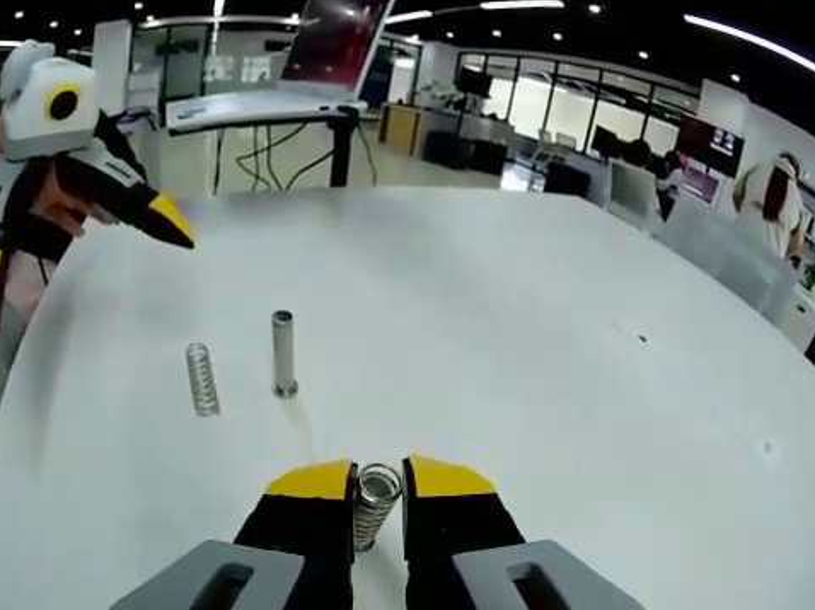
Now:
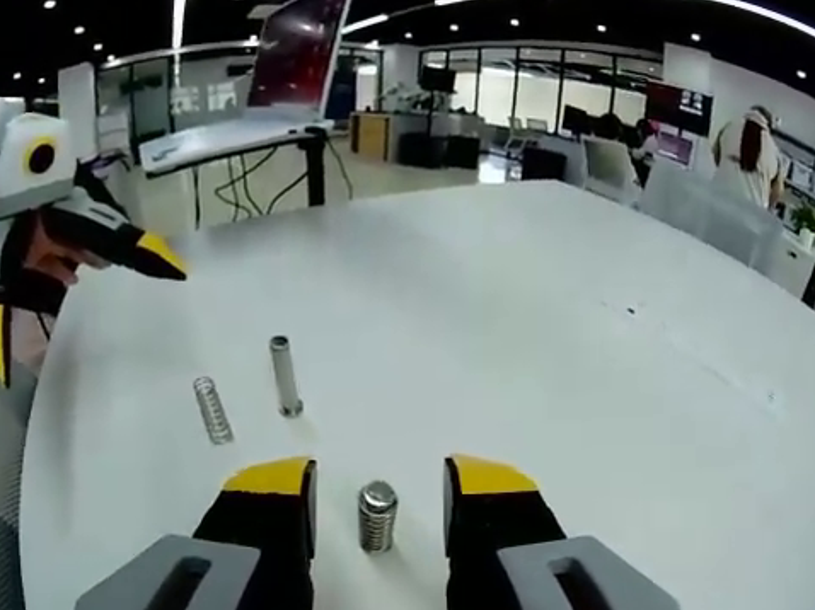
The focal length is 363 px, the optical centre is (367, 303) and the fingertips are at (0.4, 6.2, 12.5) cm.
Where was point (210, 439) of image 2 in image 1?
[195, 410]
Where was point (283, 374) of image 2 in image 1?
[283, 351]
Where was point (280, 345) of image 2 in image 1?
[283, 320]
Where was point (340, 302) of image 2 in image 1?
[349, 285]
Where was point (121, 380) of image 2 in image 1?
[113, 337]
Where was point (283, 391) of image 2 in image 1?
[280, 369]
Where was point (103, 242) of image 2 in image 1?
[114, 199]
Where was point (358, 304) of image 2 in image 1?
[368, 289]
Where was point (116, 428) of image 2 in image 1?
[100, 385]
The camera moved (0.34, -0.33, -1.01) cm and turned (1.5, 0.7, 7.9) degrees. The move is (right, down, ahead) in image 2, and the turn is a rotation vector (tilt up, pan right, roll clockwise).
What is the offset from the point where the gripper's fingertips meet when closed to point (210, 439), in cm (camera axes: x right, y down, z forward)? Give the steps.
Match in image 1: (195, 410)
Lens distortion: too large to triangulate
Estimated depth ≈ 20.5 cm
Right of the camera ≈ -10.1 cm
Down from the camera ≈ 8.8 cm
Offset = (right, down, depth) − fingertips = (-10.1, 8.8, 20.5) − (0.4, 6.2, 12.5) = (-10.5, 2.6, 8.0) cm
Between the fingers? no
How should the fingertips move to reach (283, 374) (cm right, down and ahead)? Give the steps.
Match in image 1: (283, 351)
Lens distortion: small
With the camera's turn undone = (283, 351) rotated by (-1.5, -0.7, -7.9) degrees = (286, 372)
Parallax in x = 286 − 283 = 3 px, too small to triangulate
Estimated depth ≈ 21.0 cm
Right of the camera ≈ -5.0 cm
Down from the camera ≈ 4.2 cm
Offset = (right, down, depth) − fingertips = (-5.0, 4.2, 21.0) − (0.4, 6.2, 12.5) = (-5.4, -2.0, 8.5) cm
Between the fingers? no
